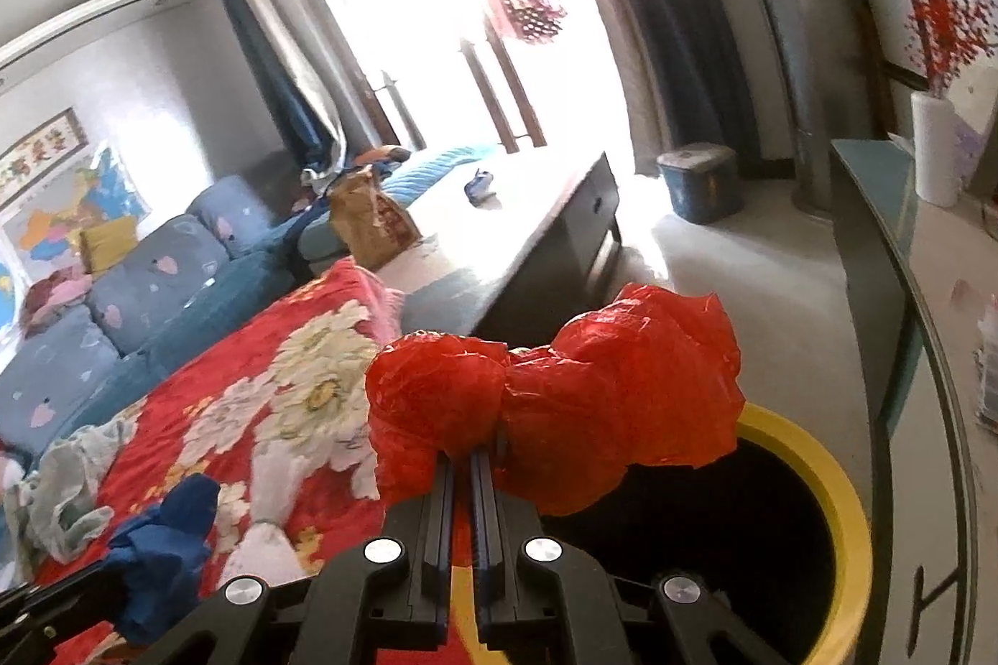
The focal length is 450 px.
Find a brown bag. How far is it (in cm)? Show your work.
Position in the image: (369, 222)
Edge pixels: (339, 236), (393, 200)
Apparent span = sqrt((393 - 339)^2 + (236 - 200)^2) = 65 px
Actual span ≈ 16.8 cm
Distance from the camera = focal length * actual span / apparent span = 450 * 16.8 / 65 = 116.3 cm
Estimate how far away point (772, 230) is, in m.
1.215
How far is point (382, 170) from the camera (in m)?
2.194
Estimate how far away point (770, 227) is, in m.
1.233
